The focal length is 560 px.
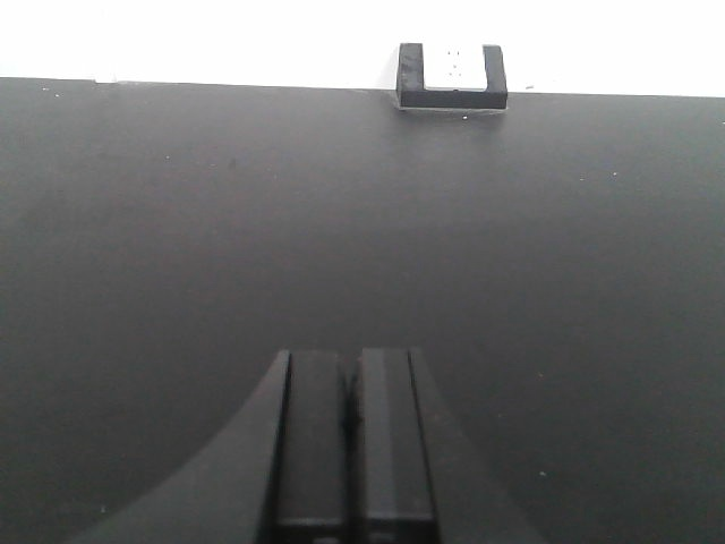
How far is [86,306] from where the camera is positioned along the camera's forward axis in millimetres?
375

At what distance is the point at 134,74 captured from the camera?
32.58 inches

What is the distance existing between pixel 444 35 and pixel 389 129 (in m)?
0.212

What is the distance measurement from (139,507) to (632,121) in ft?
2.643

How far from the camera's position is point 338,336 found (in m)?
0.358

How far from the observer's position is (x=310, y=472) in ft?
0.275

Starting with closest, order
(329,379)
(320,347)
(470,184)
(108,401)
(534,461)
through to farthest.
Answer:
(329,379), (534,461), (108,401), (320,347), (470,184)

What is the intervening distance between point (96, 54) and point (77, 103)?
11.8cm

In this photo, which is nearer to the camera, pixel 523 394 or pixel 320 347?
pixel 523 394

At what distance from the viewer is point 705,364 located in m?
0.345

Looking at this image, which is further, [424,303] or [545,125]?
[545,125]

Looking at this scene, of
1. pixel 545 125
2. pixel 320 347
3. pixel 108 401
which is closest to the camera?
pixel 108 401

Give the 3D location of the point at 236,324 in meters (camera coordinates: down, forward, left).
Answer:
(0.050, 0.365, 0.072)

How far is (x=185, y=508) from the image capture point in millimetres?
69

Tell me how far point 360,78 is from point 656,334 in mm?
592

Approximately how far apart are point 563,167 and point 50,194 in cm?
51.4

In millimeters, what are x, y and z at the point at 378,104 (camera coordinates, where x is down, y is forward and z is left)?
(-198, 776, -45)

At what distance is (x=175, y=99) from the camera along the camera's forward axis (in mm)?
764

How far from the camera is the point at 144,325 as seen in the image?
361mm

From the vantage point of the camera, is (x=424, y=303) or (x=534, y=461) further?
(x=424, y=303)

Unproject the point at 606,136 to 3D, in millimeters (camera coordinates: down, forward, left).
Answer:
(-137, 691, -319)

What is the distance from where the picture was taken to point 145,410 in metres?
0.301

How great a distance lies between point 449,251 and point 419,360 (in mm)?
351
